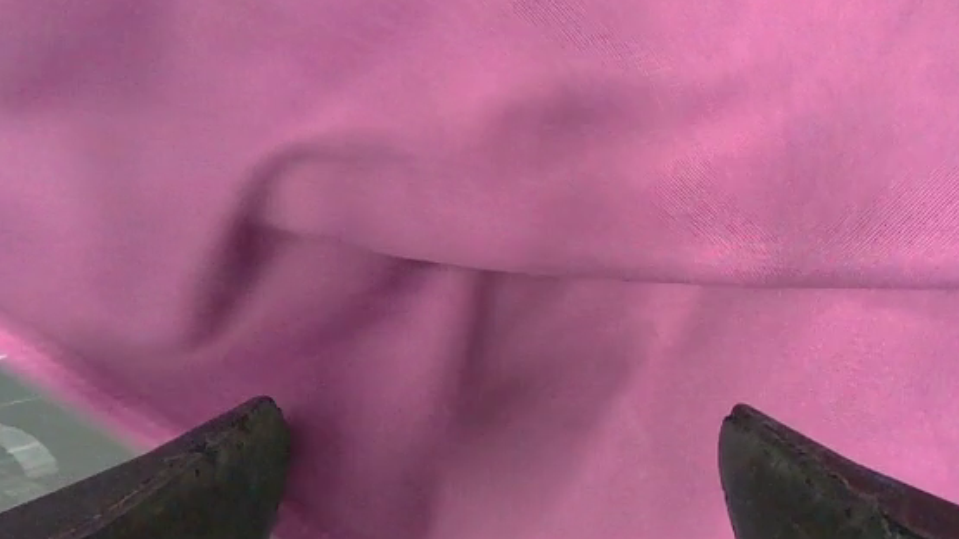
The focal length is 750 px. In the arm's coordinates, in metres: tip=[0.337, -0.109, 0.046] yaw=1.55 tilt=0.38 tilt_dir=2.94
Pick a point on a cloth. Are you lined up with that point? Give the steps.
Cloth: pixel (522, 178)
Going straight down, the gripper lands at: (492, 339)
Error right in the picture ~ 0.006 m
Error up in the picture ~ 0.039 m
Picture right, in the arm's axes = (cos(yaw), sin(yaw)) = (cos(1.55), sin(1.55)) = (0.021, 1.000)
Picture up, in the arm's axes = (-sin(yaw), cos(yaw)) = (-1.000, 0.021)
Move = error right * picture right + error up * picture up = 0.006 * (0.021, 1.000) + 0.039 * (-1.000, 0.021) = (-0.039, 0.007) m
New position = tip + move = (0.337, -0.109) + (-0.039, 0.007) = (0.298, -0.102) m
Distance to move = sqrt((-0.039)**2 + 0.007**2) = 0.040 m
Lined up (within 0.02 m)? 0.040 >= 0.02, so no
